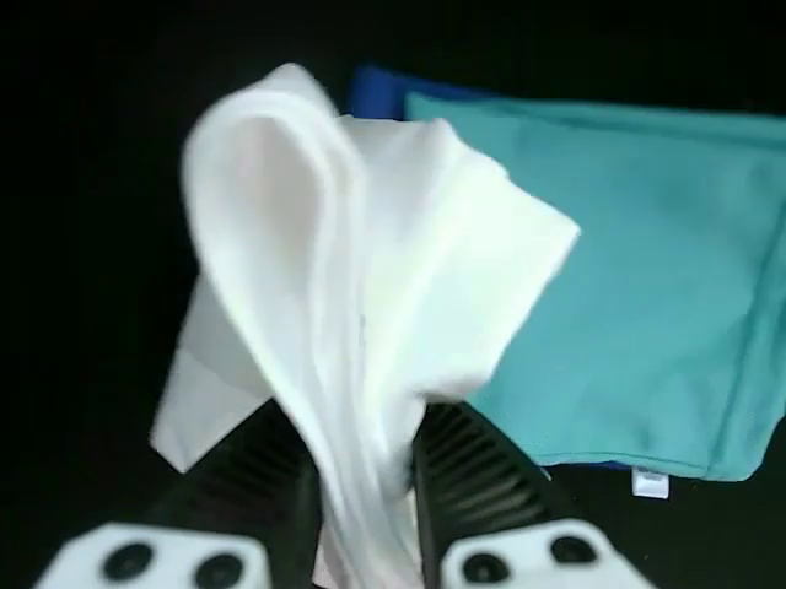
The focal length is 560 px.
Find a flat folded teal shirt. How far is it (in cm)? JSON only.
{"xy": [639, 271], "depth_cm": 24.5}
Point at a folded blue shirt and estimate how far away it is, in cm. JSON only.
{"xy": [375, 90], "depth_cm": 22.6}
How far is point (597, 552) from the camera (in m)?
0.076
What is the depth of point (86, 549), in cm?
7.3
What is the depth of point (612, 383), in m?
0.249
